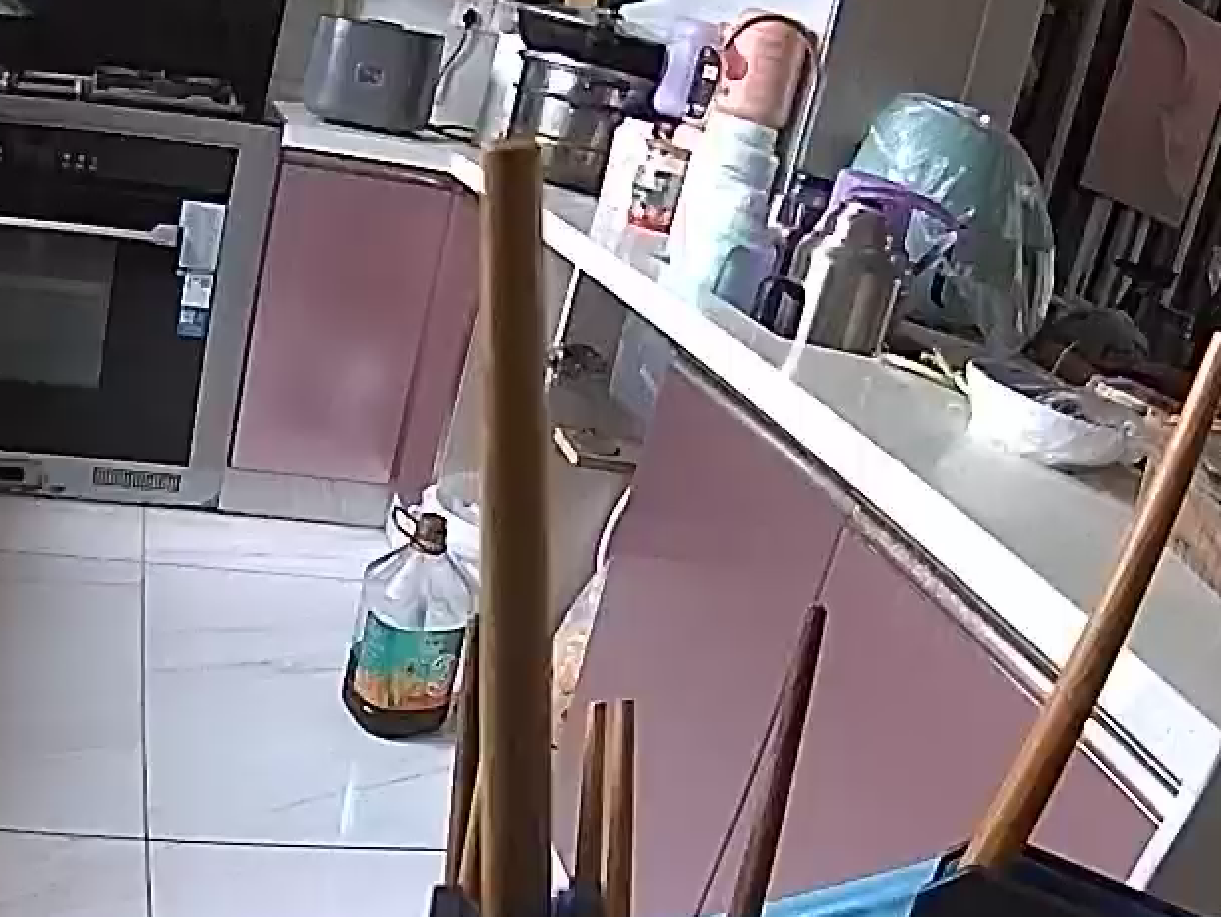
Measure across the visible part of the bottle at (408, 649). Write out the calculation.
True size ~ 35.2 cm
Endpoints: (391, 736), (435, 512)
Size in the image = sqrt((435 - 391)**2 + (736 - 512)**2) = 228 px
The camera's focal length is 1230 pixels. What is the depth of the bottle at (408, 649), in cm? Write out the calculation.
Depth = focal length * true size / size in the image = 1230 * 35.2 / 228 = 189.9 cm
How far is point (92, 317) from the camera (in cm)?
218.1
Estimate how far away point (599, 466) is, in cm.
169.6
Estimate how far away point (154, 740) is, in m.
1.730
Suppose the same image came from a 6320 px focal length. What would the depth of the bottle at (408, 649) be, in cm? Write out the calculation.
Depth = focal length * true size / size in the image = 6320 * 35.2 / 228 = 975.7 cm
